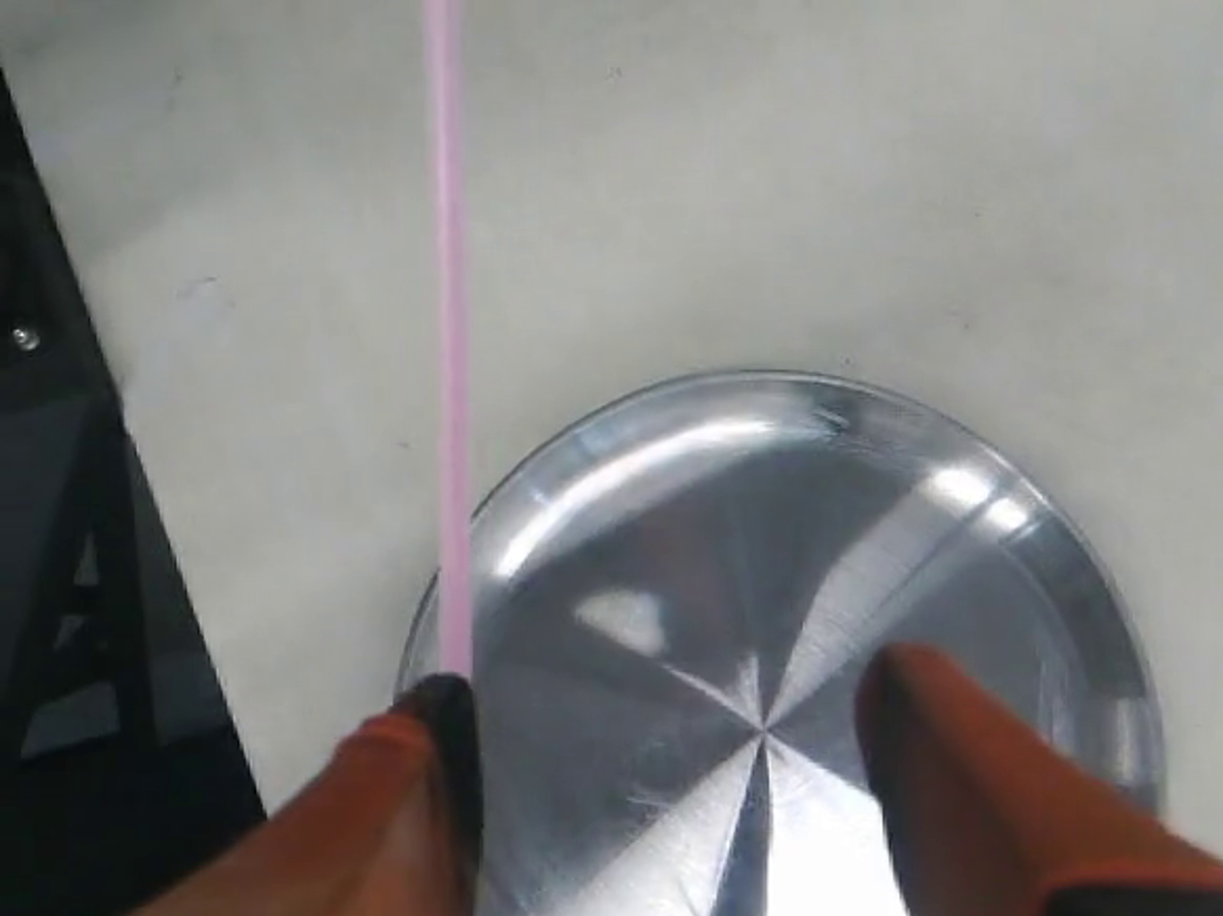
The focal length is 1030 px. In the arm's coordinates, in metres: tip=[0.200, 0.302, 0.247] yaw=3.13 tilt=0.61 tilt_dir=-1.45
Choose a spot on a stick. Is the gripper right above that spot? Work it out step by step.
Stick: pixel (452, 314)
Going straight down, the gripper lands at: (723, 728)
Gap right in the image ≈ -0.112 m
Gap up in the image ≈ 0.163 m
Image right, in the arm's axes = (cos(yaw), sin(yaw)) = (cos(3.13), sin(3.13)) = (-1.000, 0.012)
Image up, in the arm's axes = (-sin(yaw), cos(yaw)) = (-0.012, -1.000)
Move = gap right · image right + gap up · image up = -0.112 · (-1.000, 0.012) + 0.163 · (-0.012, -1.000) = (0.110, -0.164) m
New position = tip + move = (0.200, 0.302) + (0.110, -0.164) = (0.310, 0.138) m
Length of the move = √(0.110² + (-0.164)²) = 0.197 m
Lined up (within 0.02 m)? 0.197 ≥ 0.02, so no
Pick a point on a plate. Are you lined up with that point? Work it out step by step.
Plate: pixel (1007, 547)
Going straight down, the gripper lands at: (723, 728)
Gap right in the image ≈ 0.102 m
Gap up in the image ≈ 0.065 m
Image right, in the arm's axes = (cos(yaw), sin(yaw)) = (cos(3.13), sin(3.13)) = (-1.000, 0.012)
Image up, in the arm's axes = (-sin(yaw), cos(yaw)) = (-0.012, -1.000)
Move = gap right · image right + gap up · image up = 0.102 · (-1.000, 0.012) + 0.065 · (-0.012, -1.000) = (-0.103, -0.064) m
New position = tip + move = (0.200, 0.302) + (-0.103, -0.064) = (0.097, 0.238) m
Length of the move = √((-0.103)² + (-0.064)²) = 0.121 m
Lined up (within 0.02 m)? 0.121 ≥ 0.02, so no
